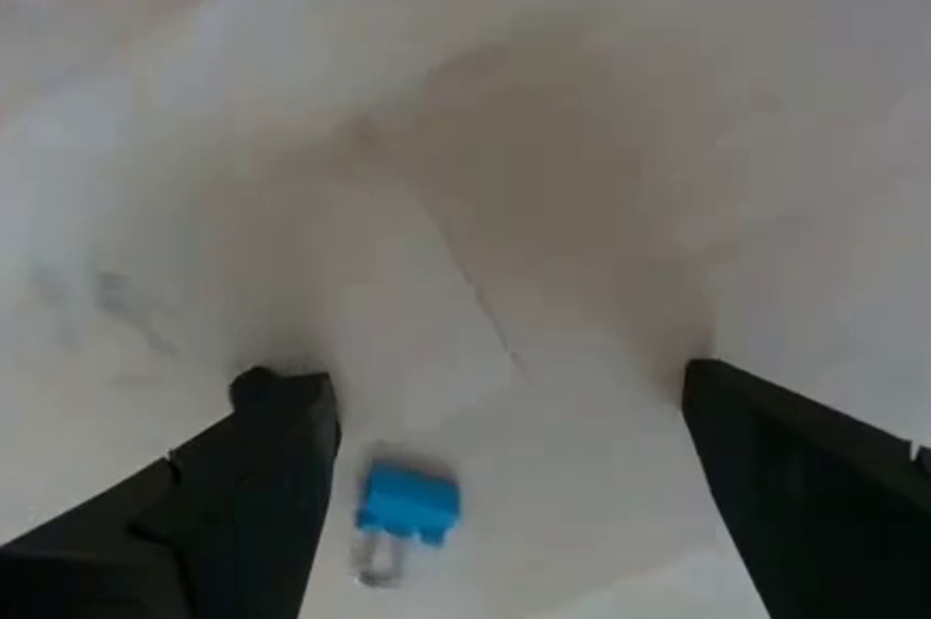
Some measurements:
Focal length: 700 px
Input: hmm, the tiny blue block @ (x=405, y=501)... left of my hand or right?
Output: left
